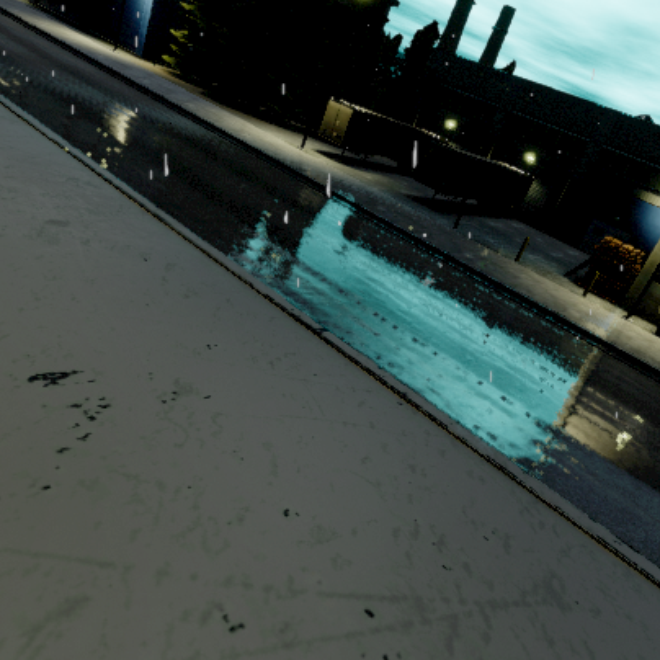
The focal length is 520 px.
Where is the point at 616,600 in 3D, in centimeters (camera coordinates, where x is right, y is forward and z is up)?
(56, 99, -52)

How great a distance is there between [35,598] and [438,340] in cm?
1314

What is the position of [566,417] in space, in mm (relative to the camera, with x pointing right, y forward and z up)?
(5601, 11928, -2040)

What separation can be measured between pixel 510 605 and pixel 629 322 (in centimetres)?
2457

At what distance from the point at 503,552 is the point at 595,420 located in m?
13.0

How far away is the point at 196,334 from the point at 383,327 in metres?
11.8

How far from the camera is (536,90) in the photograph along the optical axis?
39090 mm

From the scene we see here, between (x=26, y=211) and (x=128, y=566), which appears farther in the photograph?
(x=26, y=211)

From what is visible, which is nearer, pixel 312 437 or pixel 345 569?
pixel 345 569

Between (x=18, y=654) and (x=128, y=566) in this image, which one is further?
(x=128, y=566)

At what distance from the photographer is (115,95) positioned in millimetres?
27782

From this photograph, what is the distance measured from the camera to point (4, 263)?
135cm

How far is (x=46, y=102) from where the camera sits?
21.4 m

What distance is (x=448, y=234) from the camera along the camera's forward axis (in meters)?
25.0

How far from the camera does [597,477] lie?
999cm

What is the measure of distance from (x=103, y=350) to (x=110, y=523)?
1.50 ft

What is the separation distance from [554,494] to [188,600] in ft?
2.86

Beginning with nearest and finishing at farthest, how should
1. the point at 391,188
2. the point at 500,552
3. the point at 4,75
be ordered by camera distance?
the point at 500,552
the point at 4,75
the point at 391,188

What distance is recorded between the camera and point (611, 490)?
974 centimetres

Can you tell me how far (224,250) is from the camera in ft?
45.7

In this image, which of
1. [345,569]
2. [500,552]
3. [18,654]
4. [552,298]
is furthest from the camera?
[552,298]

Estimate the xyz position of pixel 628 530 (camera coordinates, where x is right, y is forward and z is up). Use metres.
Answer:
(5.22, 8.80, -3.47)

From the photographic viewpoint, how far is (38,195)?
70.1 inches
